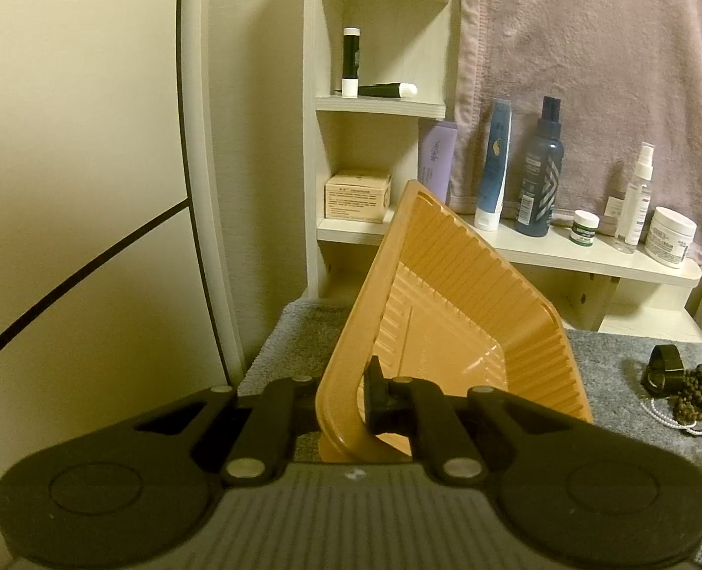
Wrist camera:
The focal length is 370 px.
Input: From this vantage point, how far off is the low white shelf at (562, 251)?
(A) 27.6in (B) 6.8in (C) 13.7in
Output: (C) 13.7in
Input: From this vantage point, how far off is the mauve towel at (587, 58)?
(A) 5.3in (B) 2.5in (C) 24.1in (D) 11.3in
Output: (D) 11.3in
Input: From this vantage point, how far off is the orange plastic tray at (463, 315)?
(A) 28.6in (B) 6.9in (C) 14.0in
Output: (C) 14.0in
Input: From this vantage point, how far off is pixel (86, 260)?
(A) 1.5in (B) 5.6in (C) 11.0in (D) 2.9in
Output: (C) 11.0in
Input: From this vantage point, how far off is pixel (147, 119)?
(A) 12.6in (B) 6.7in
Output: (A) 12.6in
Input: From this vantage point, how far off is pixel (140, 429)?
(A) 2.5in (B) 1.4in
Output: (A) 2.5in
